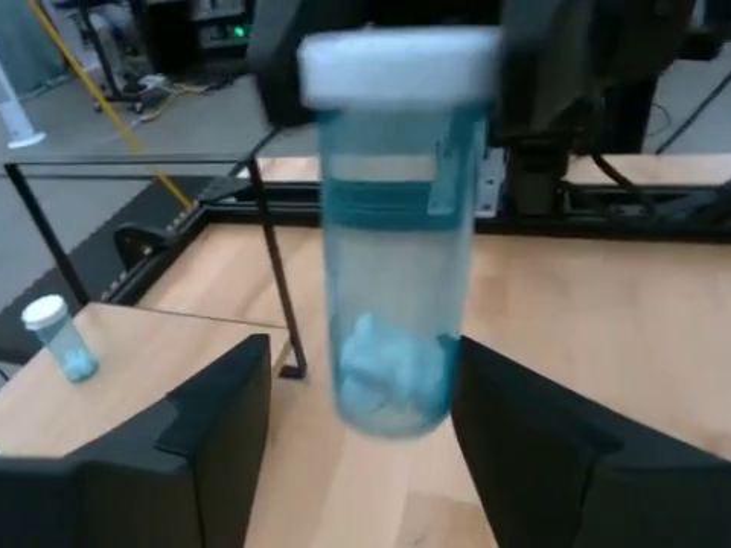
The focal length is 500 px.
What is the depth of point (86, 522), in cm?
3.7
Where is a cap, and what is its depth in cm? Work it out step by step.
Location: (370, 67)
Edge pixels: (300, 69), (495, 64)
Apparent size = √((495 − 300)² + (69 − 64)²) = 195 px
Real size ≈ 2.2 cm
Depth = focal length × real size / apparent size = 500 × 2.2 / 195 = 5.6 cm
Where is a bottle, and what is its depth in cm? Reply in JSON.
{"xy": [44, 317], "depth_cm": 31.6}
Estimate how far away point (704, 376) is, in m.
0.319
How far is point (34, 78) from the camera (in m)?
4.339
